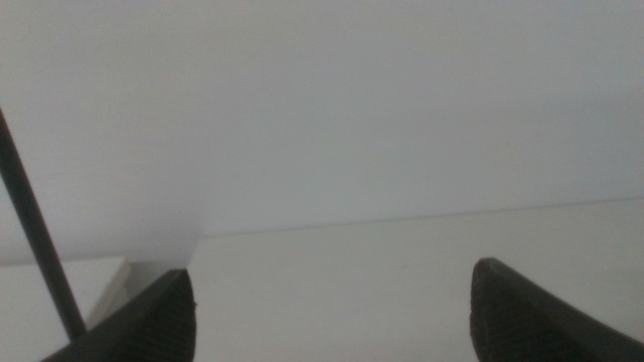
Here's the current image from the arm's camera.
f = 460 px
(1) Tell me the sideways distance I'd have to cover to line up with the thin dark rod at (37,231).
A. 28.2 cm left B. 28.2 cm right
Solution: A.
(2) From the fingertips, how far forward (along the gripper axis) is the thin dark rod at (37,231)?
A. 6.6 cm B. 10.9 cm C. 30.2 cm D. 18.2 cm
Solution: C.
